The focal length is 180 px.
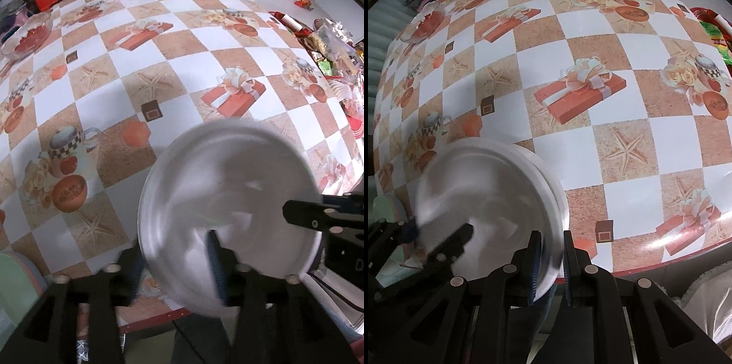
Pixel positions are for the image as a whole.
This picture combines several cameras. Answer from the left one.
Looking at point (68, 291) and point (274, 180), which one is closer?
point (68, 291)

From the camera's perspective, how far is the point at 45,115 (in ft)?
0.566

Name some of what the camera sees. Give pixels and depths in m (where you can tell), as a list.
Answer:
- checkered table (112, 92): 0.184 m
- white plate (226, 196): 0.139 m
- clear glass bowl (28, 34)

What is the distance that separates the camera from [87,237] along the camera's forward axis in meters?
0.174

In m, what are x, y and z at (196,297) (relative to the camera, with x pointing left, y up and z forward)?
(-0.011, -0.080, 0.101)

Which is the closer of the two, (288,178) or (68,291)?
(68,291)

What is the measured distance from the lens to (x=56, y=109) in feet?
0.574

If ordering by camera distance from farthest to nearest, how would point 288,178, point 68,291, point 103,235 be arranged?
point 103,235
point 288,178
point 68,291

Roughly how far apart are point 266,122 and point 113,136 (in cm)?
19.2

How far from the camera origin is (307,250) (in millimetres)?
104

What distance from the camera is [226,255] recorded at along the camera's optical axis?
0.089 m

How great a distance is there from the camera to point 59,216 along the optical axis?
0.170 m

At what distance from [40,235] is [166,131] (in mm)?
211

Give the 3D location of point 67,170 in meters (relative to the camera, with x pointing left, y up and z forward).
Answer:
(0.134, 0.015, 0.174)

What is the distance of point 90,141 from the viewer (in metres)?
0.179

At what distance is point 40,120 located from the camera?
171mm

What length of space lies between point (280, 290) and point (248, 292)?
20mm

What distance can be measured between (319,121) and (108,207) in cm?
34.4
